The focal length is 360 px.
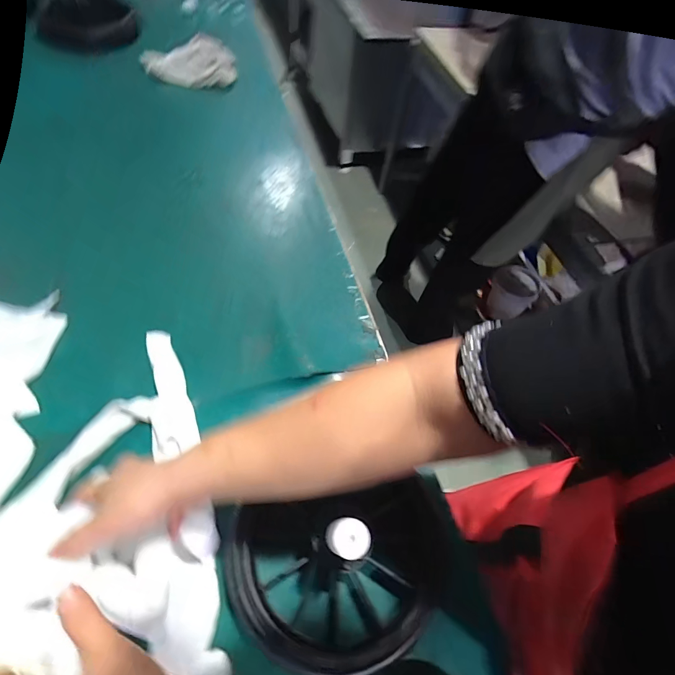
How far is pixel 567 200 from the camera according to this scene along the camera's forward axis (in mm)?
716

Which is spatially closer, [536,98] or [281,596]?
[281,596]

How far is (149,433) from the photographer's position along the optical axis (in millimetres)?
432

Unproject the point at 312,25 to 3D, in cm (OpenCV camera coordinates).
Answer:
(-9.8, -122.1, 140.3)

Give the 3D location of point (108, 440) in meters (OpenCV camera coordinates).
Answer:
(-0.276, 0.125, 0.432)

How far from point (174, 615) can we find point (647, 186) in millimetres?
1235

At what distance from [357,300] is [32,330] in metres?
0.453

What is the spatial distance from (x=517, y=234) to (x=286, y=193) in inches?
19.96

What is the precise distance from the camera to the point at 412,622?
1.155 ft

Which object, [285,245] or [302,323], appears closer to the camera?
[302,323]

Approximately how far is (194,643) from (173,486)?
7.80 inches

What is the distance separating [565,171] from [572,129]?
0.219 ft

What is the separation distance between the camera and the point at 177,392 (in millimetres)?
465

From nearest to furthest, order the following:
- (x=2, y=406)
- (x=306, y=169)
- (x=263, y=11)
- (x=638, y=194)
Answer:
(x=2, y=406)
(x=306, y=169)
(x=638, y=194)
(x=263, y=11)

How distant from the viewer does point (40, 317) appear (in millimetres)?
489

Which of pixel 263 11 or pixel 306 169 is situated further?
pixel 263 11

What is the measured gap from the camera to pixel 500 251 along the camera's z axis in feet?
2.756

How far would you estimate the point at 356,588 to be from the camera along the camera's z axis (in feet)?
1.286

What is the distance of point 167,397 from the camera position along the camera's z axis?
18.03 inches

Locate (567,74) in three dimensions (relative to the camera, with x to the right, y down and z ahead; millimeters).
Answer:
(379, -433, 590)

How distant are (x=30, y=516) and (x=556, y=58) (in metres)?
0.904

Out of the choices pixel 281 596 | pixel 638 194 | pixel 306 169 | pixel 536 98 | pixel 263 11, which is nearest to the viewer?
pixel 281 596

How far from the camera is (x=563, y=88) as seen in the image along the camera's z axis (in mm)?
615
